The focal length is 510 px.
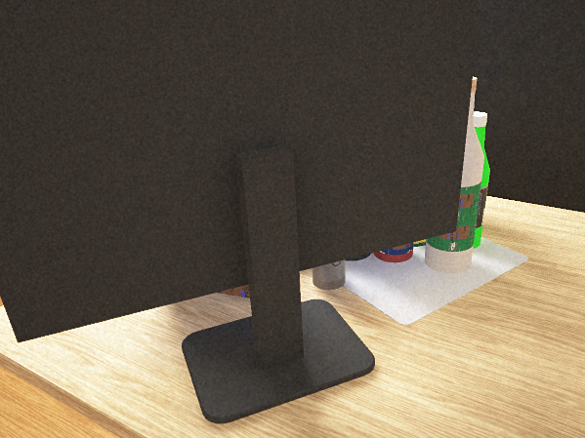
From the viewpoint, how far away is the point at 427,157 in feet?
2.04

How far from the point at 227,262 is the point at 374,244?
192mm

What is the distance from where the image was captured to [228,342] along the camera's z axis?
670 millimetres

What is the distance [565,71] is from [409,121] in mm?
683

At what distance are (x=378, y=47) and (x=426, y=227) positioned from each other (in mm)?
246

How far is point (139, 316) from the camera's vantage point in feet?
2.47

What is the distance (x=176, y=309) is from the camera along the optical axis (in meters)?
0.76

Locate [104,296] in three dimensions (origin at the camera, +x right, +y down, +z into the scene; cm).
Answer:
(-19.5, 8.1, 53.3)

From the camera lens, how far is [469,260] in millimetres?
813

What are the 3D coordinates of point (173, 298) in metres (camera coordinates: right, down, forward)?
(-0.132, 0.088, 0.564)

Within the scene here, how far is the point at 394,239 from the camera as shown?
652mm

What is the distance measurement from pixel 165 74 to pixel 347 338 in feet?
1.30

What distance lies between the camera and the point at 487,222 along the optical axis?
0.97 meters

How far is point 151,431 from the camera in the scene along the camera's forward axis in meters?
0.56

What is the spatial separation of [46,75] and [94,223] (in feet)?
0.46

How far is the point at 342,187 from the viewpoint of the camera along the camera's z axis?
59.2 cm

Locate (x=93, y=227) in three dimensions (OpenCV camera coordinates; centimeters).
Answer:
(-19.4, 0.9, 50.1)
